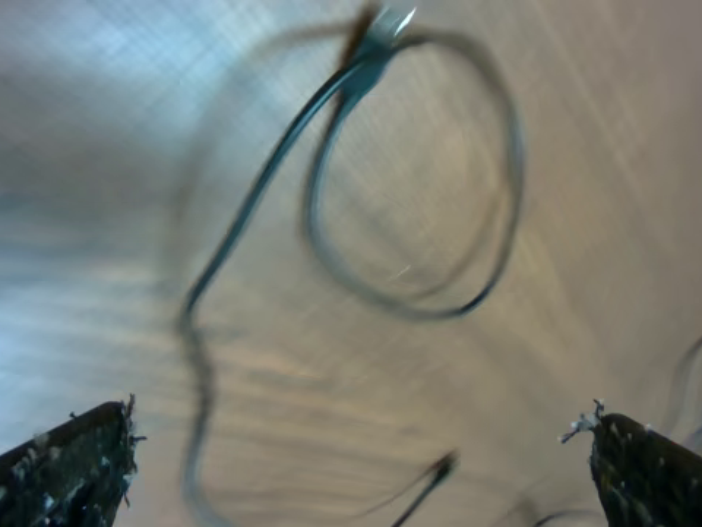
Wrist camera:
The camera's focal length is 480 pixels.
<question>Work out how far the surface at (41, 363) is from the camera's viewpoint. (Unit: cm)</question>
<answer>19.6 cm</answer>
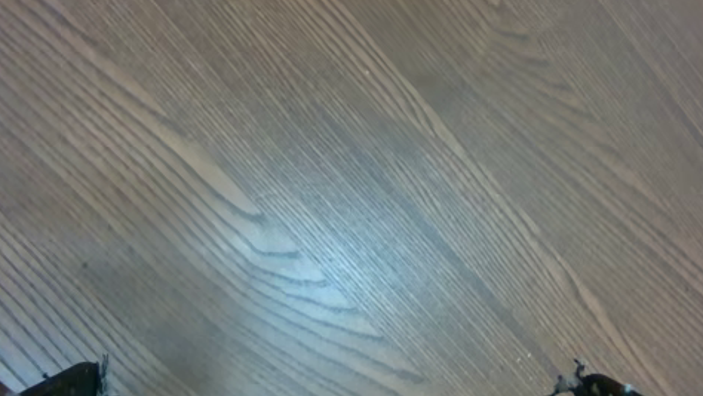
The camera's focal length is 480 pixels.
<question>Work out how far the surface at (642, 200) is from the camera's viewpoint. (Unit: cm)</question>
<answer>46.0 cm</answer>
